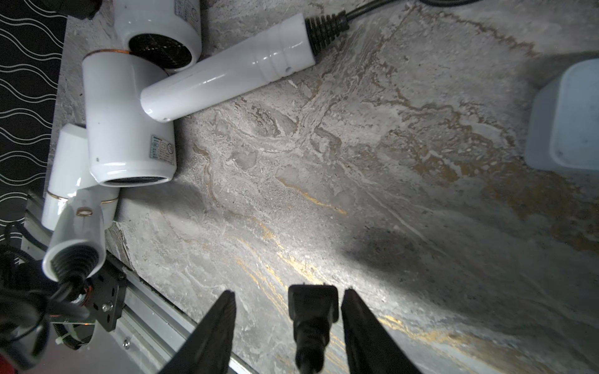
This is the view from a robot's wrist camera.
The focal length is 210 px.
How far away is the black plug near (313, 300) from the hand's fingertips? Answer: About 13 mm from the black plug near (313, 300).
